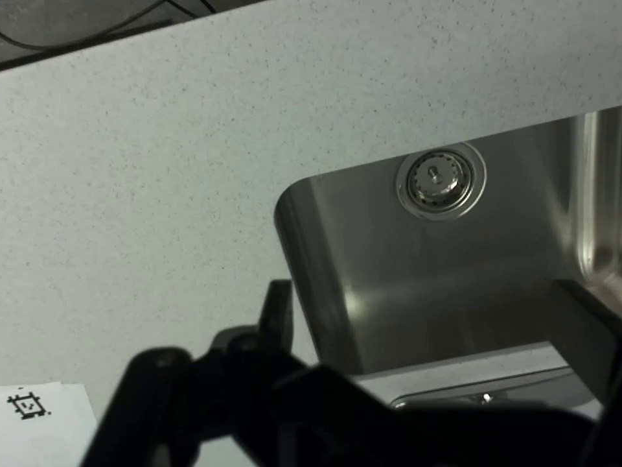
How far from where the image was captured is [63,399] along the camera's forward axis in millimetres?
582

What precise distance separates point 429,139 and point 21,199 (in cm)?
38.4

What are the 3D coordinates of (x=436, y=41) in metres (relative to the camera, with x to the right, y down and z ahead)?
(0.102, -0.156, 0.385)

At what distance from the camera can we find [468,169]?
61.2cm

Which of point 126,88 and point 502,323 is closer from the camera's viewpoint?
point 126,88

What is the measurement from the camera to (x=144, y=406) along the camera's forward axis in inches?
3.71

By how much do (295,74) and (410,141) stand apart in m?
0.12

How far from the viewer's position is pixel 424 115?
413mm

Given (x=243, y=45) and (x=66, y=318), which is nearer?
(x=243, y=45)

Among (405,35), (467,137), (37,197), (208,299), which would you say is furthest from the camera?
(208,299)

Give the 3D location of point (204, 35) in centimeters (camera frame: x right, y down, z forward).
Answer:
(-8.5, -15.9, 38.6)

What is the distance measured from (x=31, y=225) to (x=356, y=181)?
36.5 cm

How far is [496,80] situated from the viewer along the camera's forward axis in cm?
39.9

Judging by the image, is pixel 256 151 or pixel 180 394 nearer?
pixel 180 394

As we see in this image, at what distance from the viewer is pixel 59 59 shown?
39.7 cm

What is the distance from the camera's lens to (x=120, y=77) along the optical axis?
40.3cm

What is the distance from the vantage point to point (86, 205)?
45.9cm

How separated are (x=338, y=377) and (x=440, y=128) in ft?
1.19

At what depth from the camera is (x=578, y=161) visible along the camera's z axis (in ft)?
1.90

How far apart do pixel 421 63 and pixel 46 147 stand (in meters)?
0.34

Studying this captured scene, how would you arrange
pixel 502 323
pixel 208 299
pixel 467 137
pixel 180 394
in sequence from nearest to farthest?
pixel 180 394 → pixel 467 137 → pixel 208 299 → pixel 502 323

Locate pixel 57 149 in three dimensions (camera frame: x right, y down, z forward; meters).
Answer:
(-0.227, -0.075, 0.434)

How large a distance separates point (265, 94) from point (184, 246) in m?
0.17
